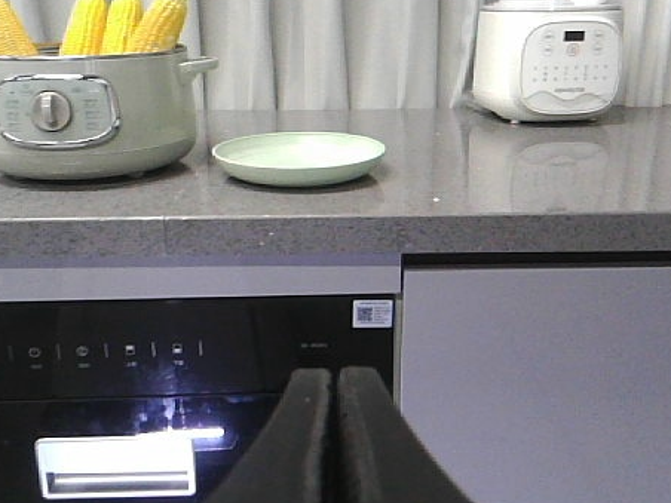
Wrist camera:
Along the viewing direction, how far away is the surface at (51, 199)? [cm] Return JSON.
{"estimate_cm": 76.8}
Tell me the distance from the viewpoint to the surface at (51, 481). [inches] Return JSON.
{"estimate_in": 31.6}
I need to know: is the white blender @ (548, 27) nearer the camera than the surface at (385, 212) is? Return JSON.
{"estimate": false}
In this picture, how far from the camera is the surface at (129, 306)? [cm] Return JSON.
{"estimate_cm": 74.9}
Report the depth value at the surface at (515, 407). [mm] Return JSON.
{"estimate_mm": 810}
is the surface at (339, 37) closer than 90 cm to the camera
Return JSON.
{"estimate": false}
